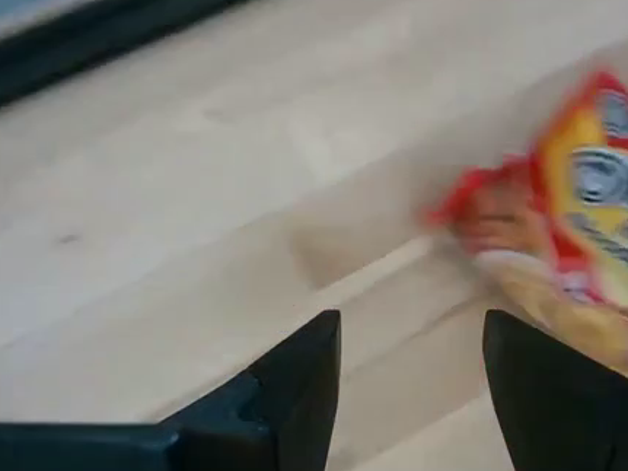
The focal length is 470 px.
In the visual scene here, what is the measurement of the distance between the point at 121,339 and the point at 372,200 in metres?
0.143

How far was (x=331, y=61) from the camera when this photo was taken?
24.7 cm

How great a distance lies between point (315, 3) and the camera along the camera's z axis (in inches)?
9.70

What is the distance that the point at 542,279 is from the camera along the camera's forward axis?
0.552ft

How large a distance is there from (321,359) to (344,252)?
16.9 cm

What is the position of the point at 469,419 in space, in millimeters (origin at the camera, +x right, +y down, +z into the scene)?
(86, 102, 250)

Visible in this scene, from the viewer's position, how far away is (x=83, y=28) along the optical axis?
0.757 feet

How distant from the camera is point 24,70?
9.11 inches

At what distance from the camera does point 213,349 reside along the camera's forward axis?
0.244 meters

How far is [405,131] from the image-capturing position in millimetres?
249

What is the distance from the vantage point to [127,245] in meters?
0.243

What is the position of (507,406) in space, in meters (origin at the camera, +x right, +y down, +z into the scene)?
(0.037, 0.033, 0.086)

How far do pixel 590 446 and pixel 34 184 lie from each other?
0.255 meters

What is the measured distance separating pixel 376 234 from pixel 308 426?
0.593 ft

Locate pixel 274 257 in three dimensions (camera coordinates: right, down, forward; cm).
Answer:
(-1.9, 1.1, 24.6)

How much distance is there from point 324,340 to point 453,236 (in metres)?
0.179

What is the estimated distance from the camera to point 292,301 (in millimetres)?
246

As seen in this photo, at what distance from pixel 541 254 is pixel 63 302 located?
0.220 metres
